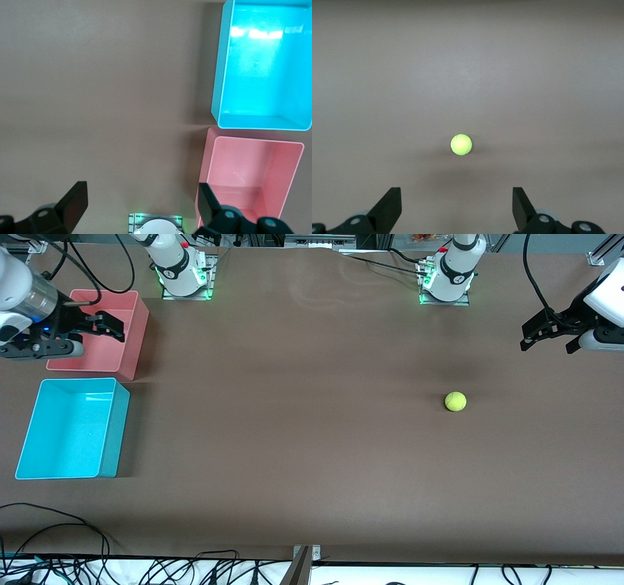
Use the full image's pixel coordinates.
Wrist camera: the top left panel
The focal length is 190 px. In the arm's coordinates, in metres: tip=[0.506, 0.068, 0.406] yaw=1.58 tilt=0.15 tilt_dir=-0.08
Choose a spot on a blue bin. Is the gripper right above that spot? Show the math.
Blue bin: at (217, 72)
Spot straight below the gripper: (153, 102)
Error right in the picture ≈ 0.168 m
Error up in the picture ≈ 0.081 m
Picture right, in the arm's axes = (cos(yaw), sin(yaw)) = (cos(1.58), sin(1.58)) = (-0.009, 1.000)
Picture up, in the arm's axes = (-sin(yaw), cos(yaw)) = (-1.000, -0.009)
Move = error right · picture right + error up · picture up = 0.168 · (-0.009, 1.000) + 0.081 · (-1.000, -0.009) = (-0.083, 0.167) m
New position = tip + move = (0.506, 0.068) + (-0.083, 0.167) = (0.423, 0.235) m
Length of the move = √((-0.083)² + 0.167²) = 0.186 m
Lined up (within 0.02 m)? 0.186 ≥ 0.02, so no
